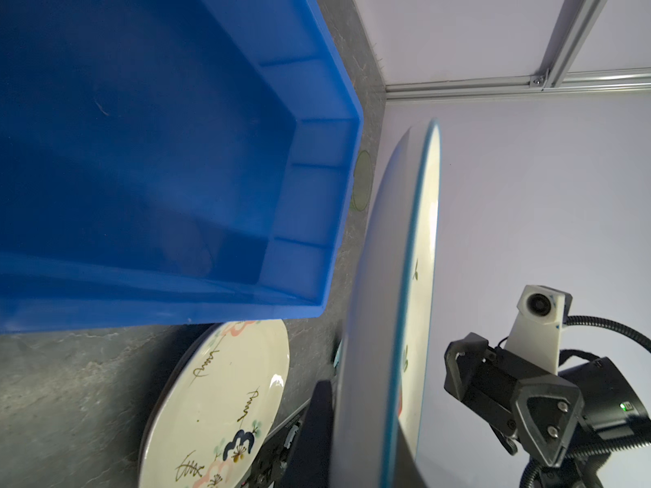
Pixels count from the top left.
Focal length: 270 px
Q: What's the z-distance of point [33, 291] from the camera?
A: Roughly 11.4cm.
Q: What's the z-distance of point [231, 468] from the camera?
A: Roughly 32.9cm.
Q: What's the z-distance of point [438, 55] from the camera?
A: Roughly 62.1cm.
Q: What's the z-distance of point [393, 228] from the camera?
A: Roughly 6.8cm.
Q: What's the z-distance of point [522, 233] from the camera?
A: Roughly 63.1cm.
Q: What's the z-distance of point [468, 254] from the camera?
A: Roughly 67.6cm.
